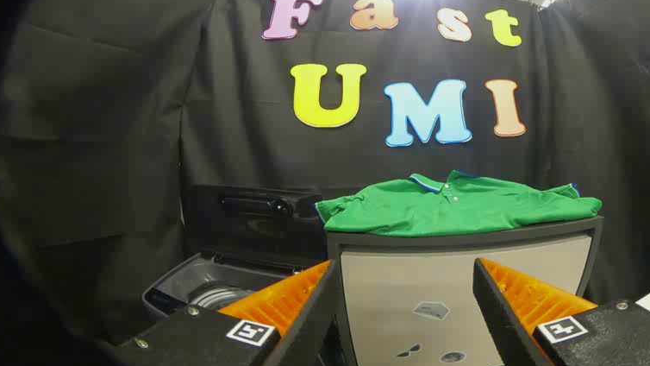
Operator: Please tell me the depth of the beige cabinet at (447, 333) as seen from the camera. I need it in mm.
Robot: 329mm or so.
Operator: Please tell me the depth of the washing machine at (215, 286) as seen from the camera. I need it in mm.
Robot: 657mm or so.
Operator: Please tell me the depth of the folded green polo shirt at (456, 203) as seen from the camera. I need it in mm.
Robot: 417mm or so.
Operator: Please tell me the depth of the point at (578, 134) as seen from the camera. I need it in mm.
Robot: 750mm or so.
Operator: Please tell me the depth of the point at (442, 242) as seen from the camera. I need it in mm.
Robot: 316mm or so.
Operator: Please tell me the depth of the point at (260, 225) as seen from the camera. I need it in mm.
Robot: 658mm or so.
